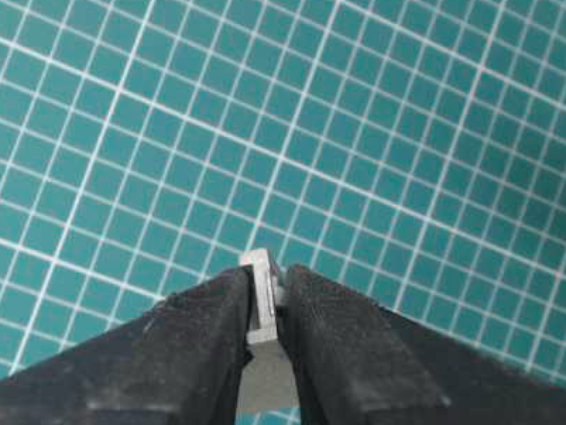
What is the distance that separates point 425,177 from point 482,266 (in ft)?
0.111

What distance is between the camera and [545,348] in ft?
0.978

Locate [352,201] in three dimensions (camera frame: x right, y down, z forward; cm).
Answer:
(2.1, -0.3, 27.8)

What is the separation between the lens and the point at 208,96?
26.5 centimetres

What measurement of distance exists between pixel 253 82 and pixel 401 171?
0.054 metres

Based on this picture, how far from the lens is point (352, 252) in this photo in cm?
27.9

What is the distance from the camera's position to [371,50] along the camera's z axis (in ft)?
0.921

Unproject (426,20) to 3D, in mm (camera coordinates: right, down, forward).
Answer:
(44, -59, 287)

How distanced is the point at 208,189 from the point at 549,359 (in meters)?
0.126

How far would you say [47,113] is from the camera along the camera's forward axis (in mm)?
251

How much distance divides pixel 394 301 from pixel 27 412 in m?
0.215

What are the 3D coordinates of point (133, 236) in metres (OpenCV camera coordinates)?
(-0.042, 0.007, 0.257)

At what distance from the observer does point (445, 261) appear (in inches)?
11.35

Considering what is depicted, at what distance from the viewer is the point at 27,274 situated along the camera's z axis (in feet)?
0.814

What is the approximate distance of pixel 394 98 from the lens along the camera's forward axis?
283mm

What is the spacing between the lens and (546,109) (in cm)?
30.0

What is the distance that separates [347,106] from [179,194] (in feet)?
0.190

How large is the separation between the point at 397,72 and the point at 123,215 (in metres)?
0.094
